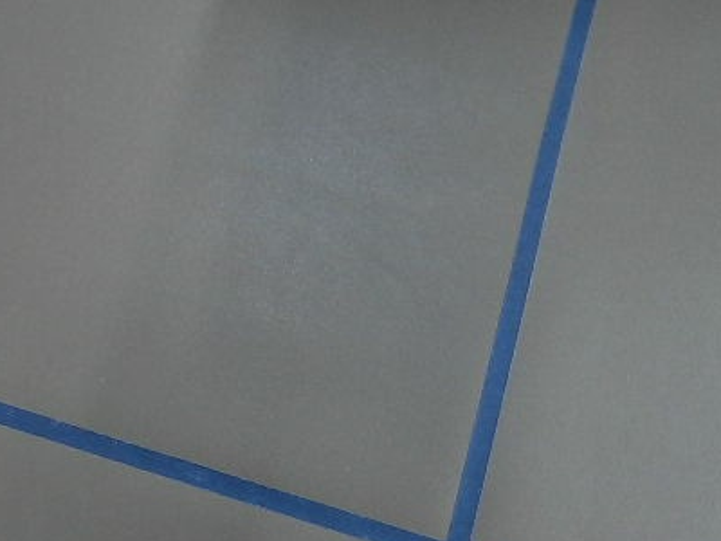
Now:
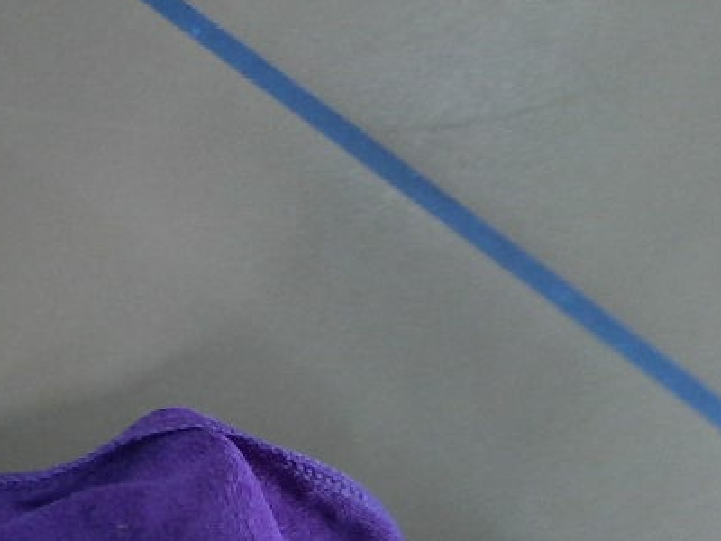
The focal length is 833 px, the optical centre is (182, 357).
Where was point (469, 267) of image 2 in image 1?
[172, 449]
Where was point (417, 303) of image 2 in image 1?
[138, 496]
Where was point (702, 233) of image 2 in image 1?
[355, 346]
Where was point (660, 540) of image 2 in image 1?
out of view
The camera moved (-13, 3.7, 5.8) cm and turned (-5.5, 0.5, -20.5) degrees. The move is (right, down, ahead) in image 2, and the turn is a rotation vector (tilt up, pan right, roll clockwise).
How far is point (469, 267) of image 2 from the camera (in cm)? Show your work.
Match in image 1: (172, 449)
Lens distortion: small
With the camera's turn undone = (172, 449) rotated by (5.5, -0.5, 20.5) degrees = (148, 360)
Shift in x = 148 - 469 = -321 px
Pixels from centre = 148 - 182 = -34 px
Depth = (focal length * move right - pixels from centre * move ahead) / shift = (833 * (-13) - (-34) * 5.8) / (-321) = (-10829 - (-197.2)) / (-321) = -10631.8 / (-321) = 33.1 cm
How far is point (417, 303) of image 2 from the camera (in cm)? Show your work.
Match in image 1: (138, 496)
Lens distortion: small
With the camera's turn undone = (138, 496) rotated by (5.5, -0.5, 20.5) degrees = (100, 391)
Shift in x = 100 - 417 = -317 px
Pixels from centre = 100 - 182 = -82 px
Depth = (focal length * move right - pixels from centre * move ahead) / shift = (833 * (-13) - (-82) * 5.8) / (-317) = (-10829 - (-475.6)) / (-317) = -10353.4 / (-317) = 32.7 cm
